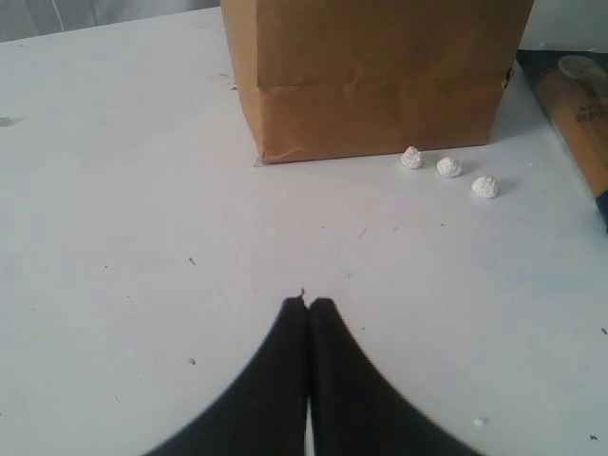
nearer to lens (the point at [235, 275] / the point at [30, 196]): the point at [235, 275]
the point at [332, 102] or the point at [590, 401] farther away: the point at [332, 102]
the point at [22, 158] ↔ the point at [100, 422] distance: 27.4 centimetres
camera depth of the point at [551, 208]: 37.4 centimetres
the point at [100, 422] camera distance: 24.0 centimetres
